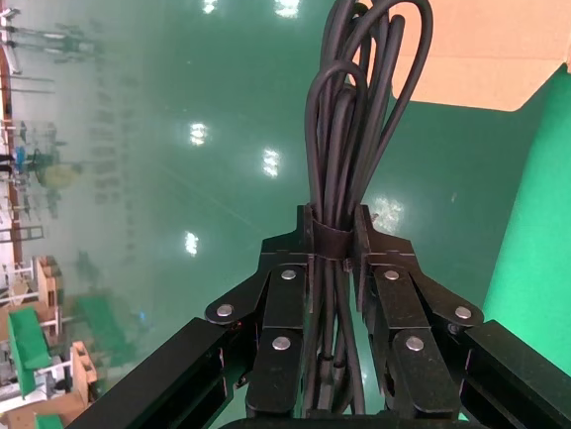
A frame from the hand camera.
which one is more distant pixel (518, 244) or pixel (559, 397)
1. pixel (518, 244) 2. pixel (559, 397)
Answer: 1
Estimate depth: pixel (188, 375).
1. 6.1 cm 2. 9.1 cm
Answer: 2
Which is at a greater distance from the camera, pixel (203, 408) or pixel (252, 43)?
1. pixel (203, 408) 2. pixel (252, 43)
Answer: 2
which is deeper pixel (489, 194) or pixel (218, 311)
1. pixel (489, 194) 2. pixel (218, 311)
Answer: 1
